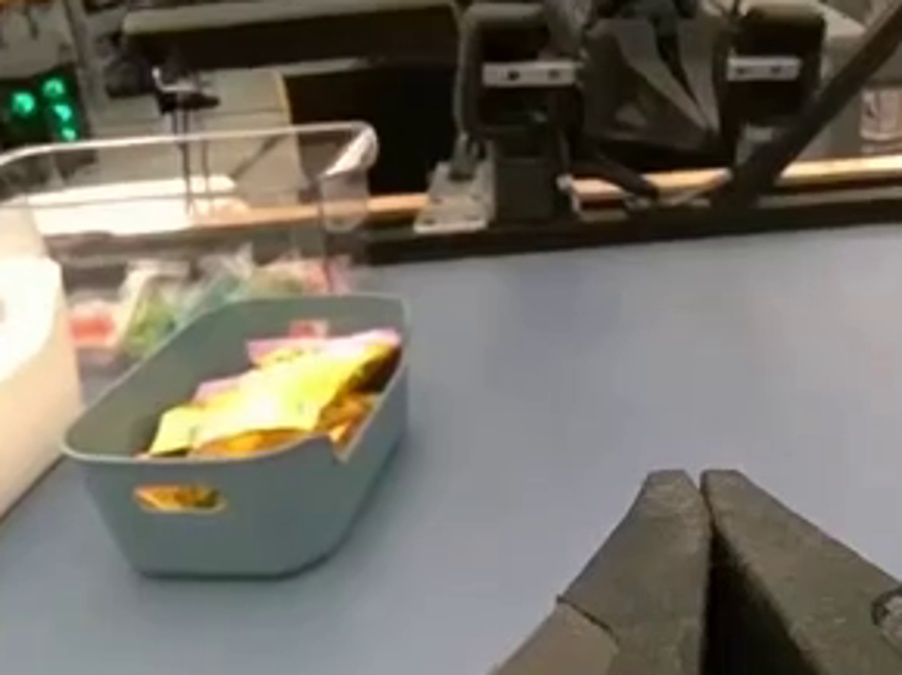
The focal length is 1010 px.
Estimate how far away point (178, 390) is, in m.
0.448
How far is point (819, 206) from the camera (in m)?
0.709
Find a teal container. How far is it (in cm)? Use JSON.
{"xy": [275, 524], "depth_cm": 36.9}
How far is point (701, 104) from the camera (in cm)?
46.9
